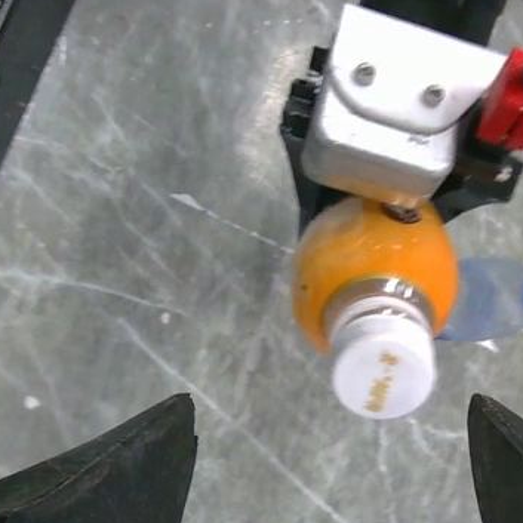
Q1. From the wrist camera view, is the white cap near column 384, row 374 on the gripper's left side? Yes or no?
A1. no

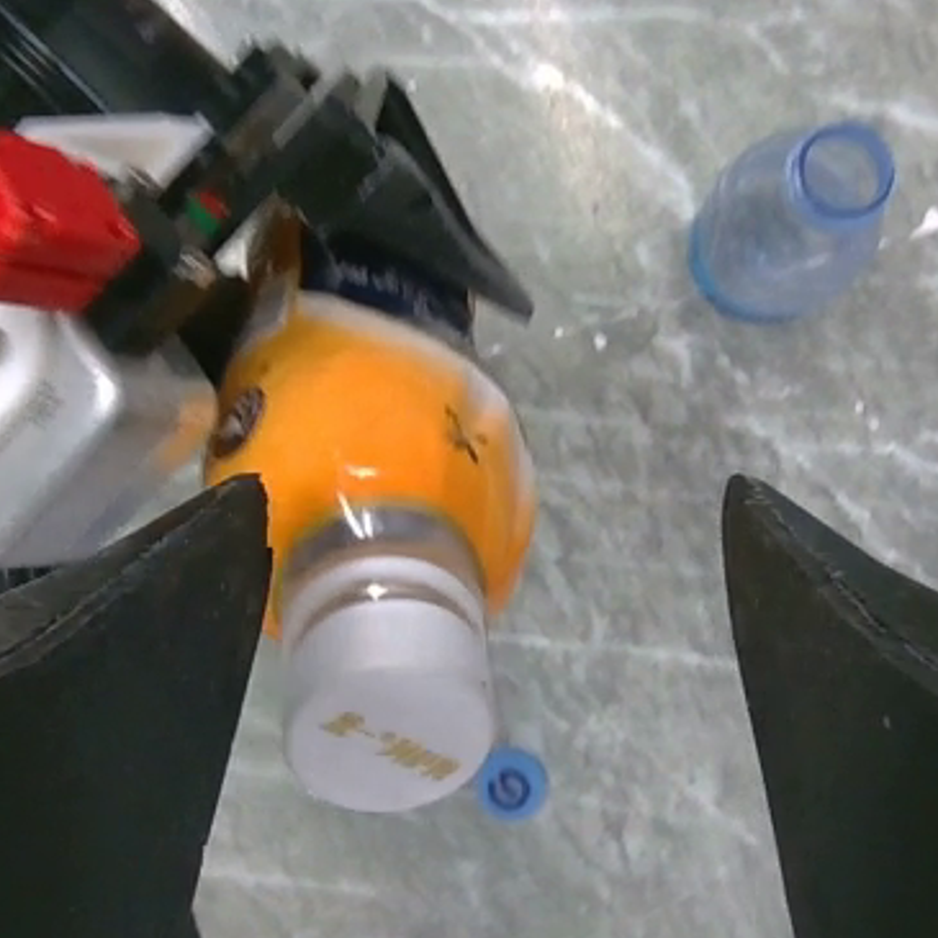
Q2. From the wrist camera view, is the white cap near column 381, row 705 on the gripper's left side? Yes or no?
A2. yes

